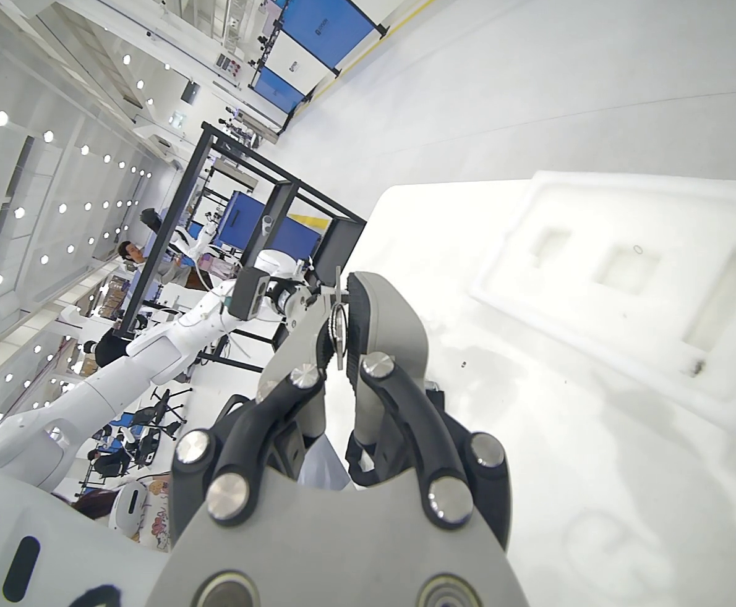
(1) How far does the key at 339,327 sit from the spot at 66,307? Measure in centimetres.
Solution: 695.9 cm
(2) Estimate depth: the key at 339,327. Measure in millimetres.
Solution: 112 mm
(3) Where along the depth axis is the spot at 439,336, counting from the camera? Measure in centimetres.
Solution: 51.5 cm
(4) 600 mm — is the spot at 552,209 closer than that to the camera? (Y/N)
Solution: Y
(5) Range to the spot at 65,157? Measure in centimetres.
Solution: 373.1 cm
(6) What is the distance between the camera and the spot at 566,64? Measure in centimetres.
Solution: 120.6 cm
